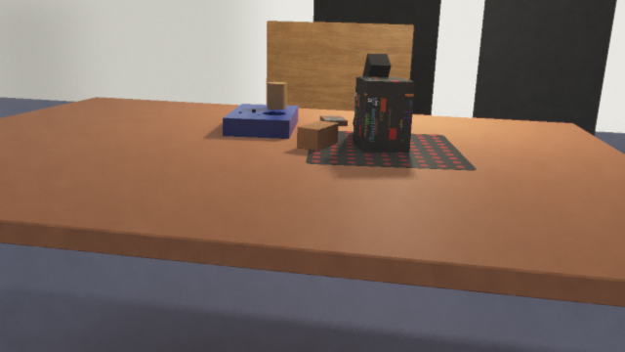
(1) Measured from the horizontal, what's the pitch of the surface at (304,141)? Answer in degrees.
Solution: 90
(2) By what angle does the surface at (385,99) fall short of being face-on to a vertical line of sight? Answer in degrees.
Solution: 90
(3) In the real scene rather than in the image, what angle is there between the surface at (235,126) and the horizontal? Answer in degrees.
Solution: 90
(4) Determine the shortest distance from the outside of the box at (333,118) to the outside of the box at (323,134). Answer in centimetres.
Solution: 17
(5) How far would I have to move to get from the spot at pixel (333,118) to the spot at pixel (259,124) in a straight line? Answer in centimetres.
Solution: 24
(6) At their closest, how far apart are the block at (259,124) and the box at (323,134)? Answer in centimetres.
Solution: 6
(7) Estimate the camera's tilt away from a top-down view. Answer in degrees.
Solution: 75
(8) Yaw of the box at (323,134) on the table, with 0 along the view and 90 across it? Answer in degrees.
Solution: 27
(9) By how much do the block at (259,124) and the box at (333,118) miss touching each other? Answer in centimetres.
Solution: 5
